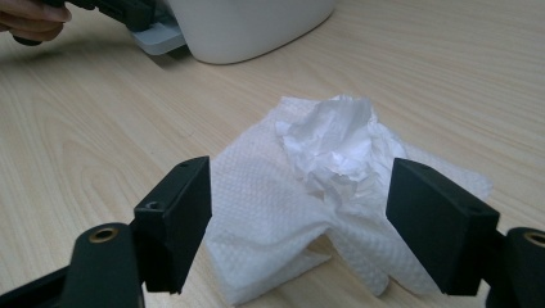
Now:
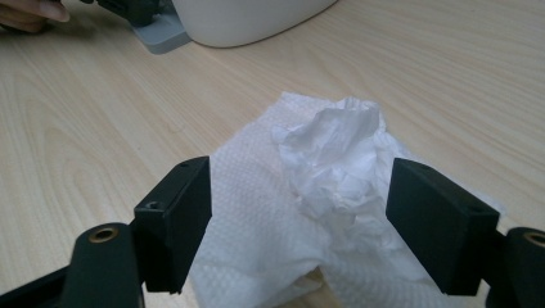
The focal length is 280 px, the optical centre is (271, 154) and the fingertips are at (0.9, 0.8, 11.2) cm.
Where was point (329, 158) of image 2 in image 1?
[329, 146]
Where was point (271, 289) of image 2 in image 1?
[286, 255]
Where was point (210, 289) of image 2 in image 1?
[228, 263]
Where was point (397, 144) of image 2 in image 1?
[389, 131]
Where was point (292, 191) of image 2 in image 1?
[297, 178]
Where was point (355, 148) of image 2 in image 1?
[352, 138]
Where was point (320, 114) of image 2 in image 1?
[318, 106]
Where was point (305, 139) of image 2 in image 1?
[306, 130]
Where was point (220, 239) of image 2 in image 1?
[235, 220]
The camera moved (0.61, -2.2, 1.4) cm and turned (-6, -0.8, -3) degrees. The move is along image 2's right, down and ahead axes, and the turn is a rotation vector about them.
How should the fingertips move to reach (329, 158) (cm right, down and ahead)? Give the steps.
Same point in image 1: (329, 146)
Lens distortion: small
Corrected for the turn = (329, 146) rotated by (6, 0.8, 3) degrees = (335, 120)
Parallax in y = 120 - 158 = -38 px
Pixels from centre = 120 - 154 = -34 px
Depth = (focal length * move down - pixels from centre * move ahead) / parallax = (280 * (-2.2) - (-34) * 1.4) / (-38) = (-616 - (-47.6)) / (-38) = -568.4 / (-38) = 15.0 cm
Right of the camera = (x - centre x) * depth / focal length = (329 - 271) * 15.0 / 280 = 3.1 cm
Down from the camera = (y - centre y) * depth / focal length = (158 - 154) * 15.0 / 280 = 0.2 cm
Offset = (right, down, depth) - fingertips = (3.1, 0.2, 15.0) - (0.9, 0.8, 11.2) = (2.2, -0.6, 3.8) cm
Between the fingers? no
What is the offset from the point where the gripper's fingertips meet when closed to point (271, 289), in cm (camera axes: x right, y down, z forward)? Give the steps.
Same point in image 1: (286, 255)
Lens distortion: small
Corrected for the turn = (286, 255) rotated by (6, 0.8, 3) degrees = (285, 224)
Parallax in y = 224 - 289 = -65 px
Pixels from centre = 224 - 154 = 70 px
Depth = (focal length * move down - pixels from centre * move ahead) / parallax = (280 * (-2.2) - 70 * 1.4) / (-65) = (-616 - 98) / (-65) = -714 / (-65) = 11.0 cm
Right of the camera = (x - centre x) * depth / focal length = (271 - 271) * 11.0 / 280 = 0.0 cm
Down from the camera = (y - centre y) * depth / focal length = (289 - 154) * 11.0 / 280 = 5.3 cm
Offset = (right, down, depth) - fingertips = (0.0, 5.3, 11.0) - (0.9, 0.8, 11.2) = (-0.9, 4.5, -0.2) cm
Between the fingers? no
